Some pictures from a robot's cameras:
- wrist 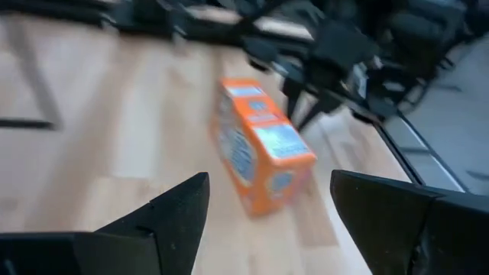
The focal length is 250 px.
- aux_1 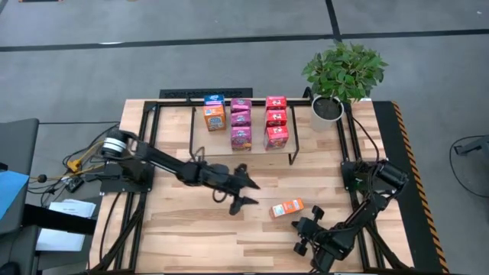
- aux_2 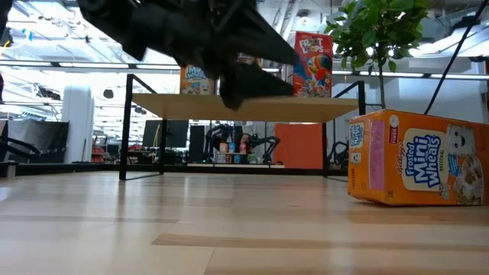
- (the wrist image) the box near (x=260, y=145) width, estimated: 0.12 meters
